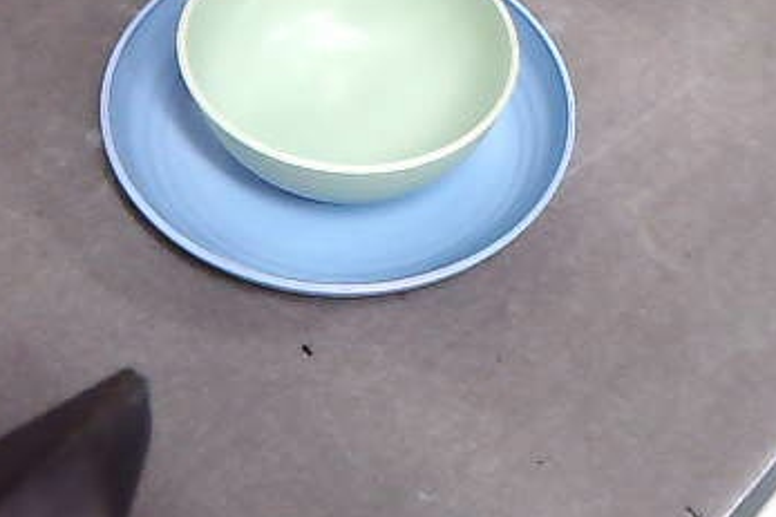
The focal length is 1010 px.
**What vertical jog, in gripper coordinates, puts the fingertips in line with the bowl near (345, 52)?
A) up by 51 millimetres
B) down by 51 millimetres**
B) down by 51 millimetres

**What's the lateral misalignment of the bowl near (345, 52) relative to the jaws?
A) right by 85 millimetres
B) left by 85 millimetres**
B) left by 85 millimetres

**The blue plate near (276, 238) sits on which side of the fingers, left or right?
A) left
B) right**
A) left

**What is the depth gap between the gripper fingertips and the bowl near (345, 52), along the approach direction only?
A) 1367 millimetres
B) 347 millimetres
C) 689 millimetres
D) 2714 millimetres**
B) 347 millimetres

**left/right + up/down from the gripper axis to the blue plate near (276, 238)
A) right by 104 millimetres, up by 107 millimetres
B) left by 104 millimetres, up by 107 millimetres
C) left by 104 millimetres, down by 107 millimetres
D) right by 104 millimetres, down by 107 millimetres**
C) left by 104 millimetres, down by 107 millimetres

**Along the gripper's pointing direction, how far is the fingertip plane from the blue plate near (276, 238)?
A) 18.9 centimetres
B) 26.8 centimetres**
B) 26.8 centimetres

